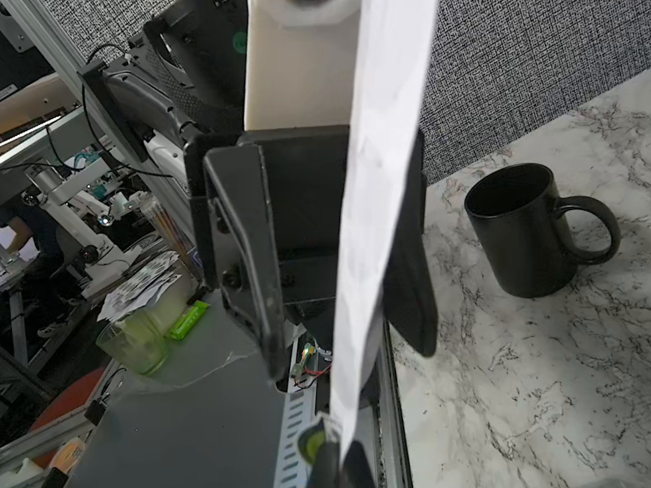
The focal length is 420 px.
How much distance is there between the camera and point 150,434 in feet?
2.052

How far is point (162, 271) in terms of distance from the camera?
33.61 inches

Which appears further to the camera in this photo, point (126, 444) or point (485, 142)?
point (485, 142)

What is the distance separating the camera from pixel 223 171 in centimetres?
15.1

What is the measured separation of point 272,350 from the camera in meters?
0.118

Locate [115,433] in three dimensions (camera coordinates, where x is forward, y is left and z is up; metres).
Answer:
(0.689, 0.333, -0.281)

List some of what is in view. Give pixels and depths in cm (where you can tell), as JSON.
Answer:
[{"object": "sheet", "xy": [390, 128]}, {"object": "black mug", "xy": [528, 231], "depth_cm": 37.9}]

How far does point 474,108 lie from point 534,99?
0.106 meters

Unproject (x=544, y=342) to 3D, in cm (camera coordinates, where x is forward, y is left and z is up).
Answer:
(37.6, -20.2, -8.3)

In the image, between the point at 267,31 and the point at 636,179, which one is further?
the point at 636,179

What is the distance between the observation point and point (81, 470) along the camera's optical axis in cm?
65.7

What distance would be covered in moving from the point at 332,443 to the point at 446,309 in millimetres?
412

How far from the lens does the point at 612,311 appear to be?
0.361 meters

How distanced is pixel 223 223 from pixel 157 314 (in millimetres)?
683

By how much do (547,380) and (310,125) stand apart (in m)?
0.303

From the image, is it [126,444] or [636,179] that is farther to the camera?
[126,444]

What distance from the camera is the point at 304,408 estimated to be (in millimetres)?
488

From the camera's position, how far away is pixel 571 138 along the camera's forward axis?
602 millimetres
